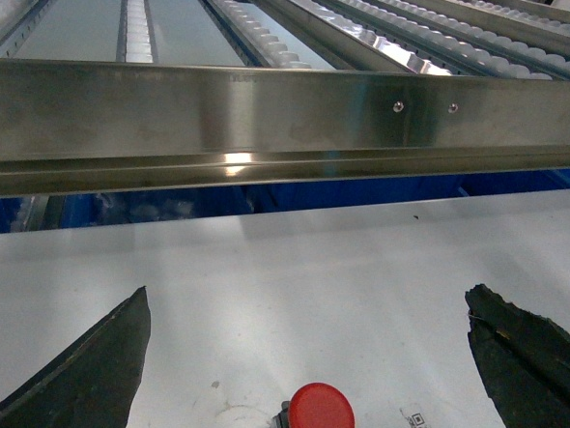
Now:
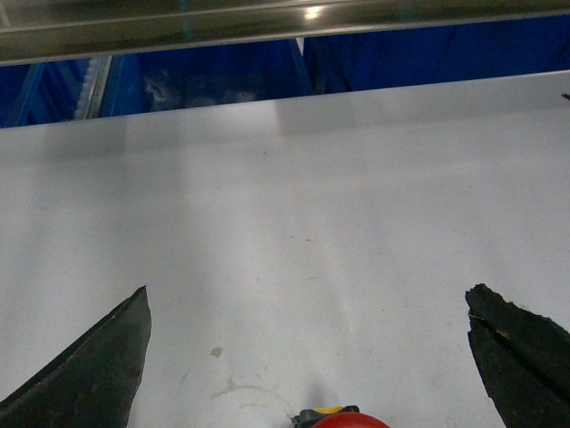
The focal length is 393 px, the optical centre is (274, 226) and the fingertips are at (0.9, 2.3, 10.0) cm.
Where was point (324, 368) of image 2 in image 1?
[288, 390]
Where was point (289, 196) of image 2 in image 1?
[254, 279]
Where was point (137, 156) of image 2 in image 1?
[143, 252]
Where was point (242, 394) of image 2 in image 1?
[236, 411]
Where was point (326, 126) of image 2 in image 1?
[274, 233]
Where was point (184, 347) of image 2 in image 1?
[192, 383]
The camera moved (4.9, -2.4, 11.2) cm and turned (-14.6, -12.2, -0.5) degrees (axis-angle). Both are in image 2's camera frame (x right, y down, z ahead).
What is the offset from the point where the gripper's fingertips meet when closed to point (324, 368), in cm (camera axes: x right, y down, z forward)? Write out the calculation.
Same point in image 1: (288, 390)
Lens distortion: small
Corrected for the turn = (288, 390) rotated by (14.6, 12.2, 0.5) degrees = (369, 285)
Disparity in y = 285 - 368 = -83 px
Pixels from centre = 285 - 226 = 59 px
Depth = (focal length * move down - pixels from centre * move ahead) / disparity = (393 * (-2.4) - 59 * 11.2) / (-83) = (-943.2 - 660.8) / (-83) = -1604 / (-83) = 19.3 cm
Right of the camera = (x - centre x) * depth / focal length = (324 - 274) * 19.3 / 393 = 2.5 cm
Down from the camera = (y - centre y) * depth / focal length = (368 - 226) * 19.3 / 393 = 7.0 cm
From the fingertips = (right, down, depth) - fingertips = (2.5, 7.0, 19.3) - (0.9, 2.3, 10.0) = (1.6, 4.7, 9.3) cm
Between the fingers? no
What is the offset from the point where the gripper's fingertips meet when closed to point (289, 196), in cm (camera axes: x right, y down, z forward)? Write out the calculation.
Same point in image 1: (254, 279)
Lens distortion: small
Corrected for the turn = (254, 279) rotated by (14.6, 12.2, 0.5) degrees = (339, 178)
Disparity in x = 339 - 289 = 50 px
Pixels from centre = 339 - 274 = 65 px
Depth = (focal length * move right - pixels from centre * move ahead) / disparity = (393 * 4.9 - 65 * 11.2) / 50 = (1925.7 - 728) / 50 = 1197.7 / 50 = 24.0 cm
Right of the camera = (x - centre x) * depth / focal length = (289 - 274) * 24.0 / 393 = 0.9 cm
Down from the camera = (y - centre y) * depth / focal length = (196 - 226) * 24.0 / 393 = -1.8 cm
From the fingertips = (right, down, depth) - fingertips = (0.9, -1.8, 24.0) - (0.9, 2.3, 10.0) = (0.0, -4.1, 14.0) cm
Between the fingers? no
